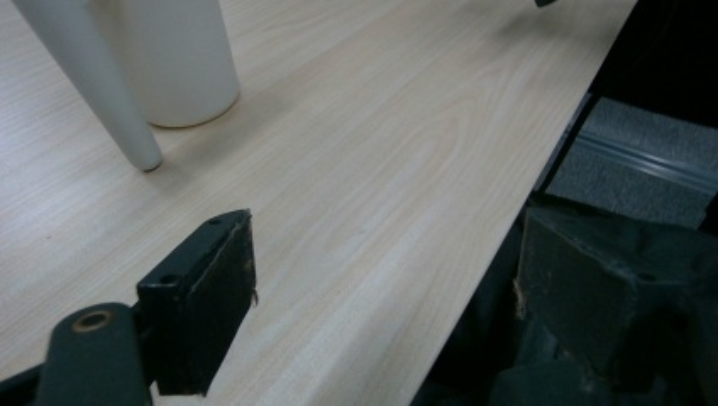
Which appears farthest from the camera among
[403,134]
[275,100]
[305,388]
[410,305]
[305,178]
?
[275,100]

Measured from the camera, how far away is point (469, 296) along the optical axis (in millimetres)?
160

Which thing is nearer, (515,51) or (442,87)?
(442,87)

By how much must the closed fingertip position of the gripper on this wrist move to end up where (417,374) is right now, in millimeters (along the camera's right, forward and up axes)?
(13, 26, -58)

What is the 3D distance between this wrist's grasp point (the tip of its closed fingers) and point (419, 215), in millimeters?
79

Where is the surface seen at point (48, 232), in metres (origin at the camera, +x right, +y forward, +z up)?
(-0.157, 0.184, -0.015)

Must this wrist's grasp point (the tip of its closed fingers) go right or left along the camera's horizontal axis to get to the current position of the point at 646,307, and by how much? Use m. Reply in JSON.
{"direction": "right", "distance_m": 0.040}

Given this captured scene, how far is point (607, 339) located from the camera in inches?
2.65

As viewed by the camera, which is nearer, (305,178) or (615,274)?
(615,274)

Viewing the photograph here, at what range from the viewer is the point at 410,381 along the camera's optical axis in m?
0.137

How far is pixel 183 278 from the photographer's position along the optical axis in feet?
0.215

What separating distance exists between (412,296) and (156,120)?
191 mm

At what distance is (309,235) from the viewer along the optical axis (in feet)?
0.594

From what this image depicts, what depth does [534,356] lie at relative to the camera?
0.226m

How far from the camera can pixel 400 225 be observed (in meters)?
0.185

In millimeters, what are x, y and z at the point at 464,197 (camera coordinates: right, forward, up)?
(57, 197, 3)

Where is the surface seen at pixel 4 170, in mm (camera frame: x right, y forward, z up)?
(-208, 214, 20)

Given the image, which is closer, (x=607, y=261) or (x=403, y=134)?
(x=607, y=261)

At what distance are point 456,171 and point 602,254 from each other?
142 millimetres

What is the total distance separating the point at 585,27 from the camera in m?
0.330

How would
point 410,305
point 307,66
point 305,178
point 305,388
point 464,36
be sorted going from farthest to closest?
point 464,36 > point 307,66 > point 305,178 > point 410,305 > point 305,388

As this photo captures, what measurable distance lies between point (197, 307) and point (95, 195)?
17.7 cm

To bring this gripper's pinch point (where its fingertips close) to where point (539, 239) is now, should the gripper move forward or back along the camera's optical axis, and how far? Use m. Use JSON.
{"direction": "back", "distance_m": 0.025}

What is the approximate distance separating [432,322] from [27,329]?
0.550ft

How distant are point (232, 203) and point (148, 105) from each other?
0.292 feet

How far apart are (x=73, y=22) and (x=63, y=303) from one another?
0.118 m

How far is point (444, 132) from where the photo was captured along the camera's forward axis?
233 millimetres
